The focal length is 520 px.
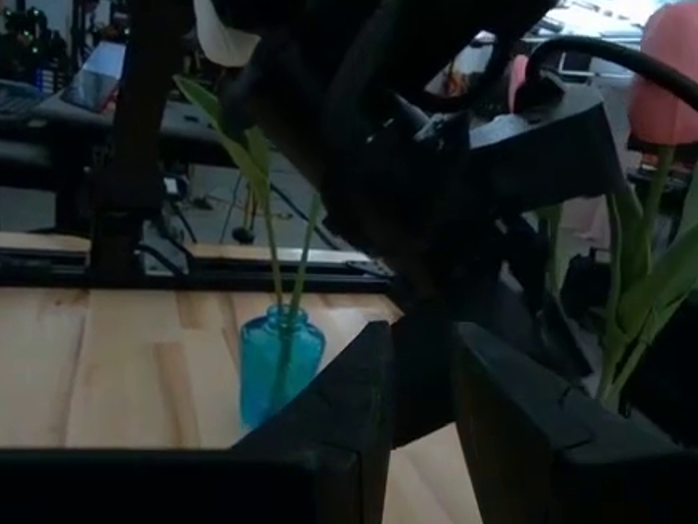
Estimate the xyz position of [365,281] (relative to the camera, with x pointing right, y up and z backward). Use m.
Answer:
(0.026, -0.028, -0.758)

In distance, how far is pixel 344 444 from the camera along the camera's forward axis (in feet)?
0.200

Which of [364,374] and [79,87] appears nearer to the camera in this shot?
[364,374]

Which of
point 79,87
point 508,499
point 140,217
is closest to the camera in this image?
point 508,499

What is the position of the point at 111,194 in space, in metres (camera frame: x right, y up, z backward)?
(-0.262, 0.075, -0.587)

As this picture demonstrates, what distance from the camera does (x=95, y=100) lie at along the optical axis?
95.8cm

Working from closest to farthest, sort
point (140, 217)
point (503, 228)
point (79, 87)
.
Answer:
point (503, 228) < point (140, 217) < point (79, 87)

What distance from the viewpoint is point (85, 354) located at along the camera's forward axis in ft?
1.610

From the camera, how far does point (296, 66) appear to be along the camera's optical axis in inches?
7.48

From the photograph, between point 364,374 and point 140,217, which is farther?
point 140,217

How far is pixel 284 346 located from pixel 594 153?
0.977 feet

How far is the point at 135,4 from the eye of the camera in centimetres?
43.5

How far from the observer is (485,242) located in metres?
0.207

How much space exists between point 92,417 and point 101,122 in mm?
657

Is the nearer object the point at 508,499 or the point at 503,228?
the point at 508,499

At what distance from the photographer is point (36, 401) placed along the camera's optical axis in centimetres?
42.0

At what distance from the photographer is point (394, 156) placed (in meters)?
0.197

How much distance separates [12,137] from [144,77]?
0.623 metres

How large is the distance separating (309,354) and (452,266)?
0.246 metres

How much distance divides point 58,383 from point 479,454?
44.5 cm

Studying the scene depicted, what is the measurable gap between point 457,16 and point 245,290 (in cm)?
57.4

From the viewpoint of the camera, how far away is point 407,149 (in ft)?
0.645

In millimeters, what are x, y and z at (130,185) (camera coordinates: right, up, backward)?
(-242, 86, -588)
